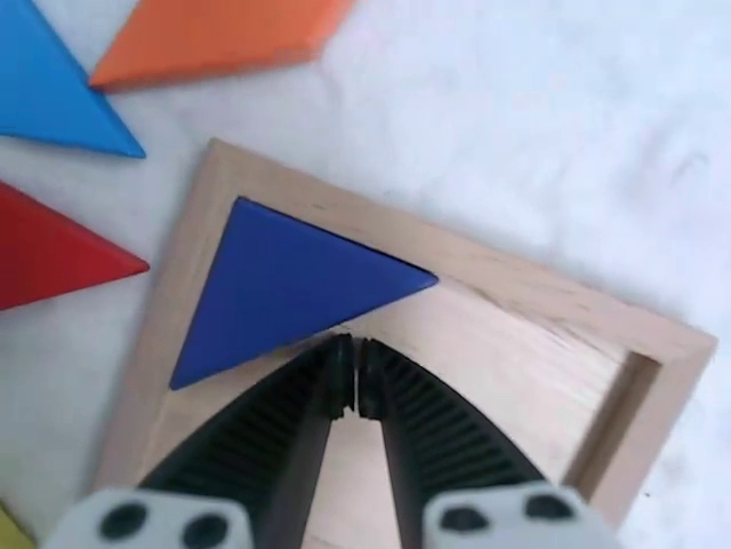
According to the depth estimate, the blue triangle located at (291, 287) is 118 millimetres from the camera.
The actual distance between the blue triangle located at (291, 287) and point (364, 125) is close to 40 millimetres.
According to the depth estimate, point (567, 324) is 119 millimetres from the camera.
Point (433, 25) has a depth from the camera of 110 millimetres.
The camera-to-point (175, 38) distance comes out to 110 millimetres.
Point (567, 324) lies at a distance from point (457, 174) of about 43 millimetres.
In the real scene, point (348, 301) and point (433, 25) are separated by 62 millimetres, point to point.
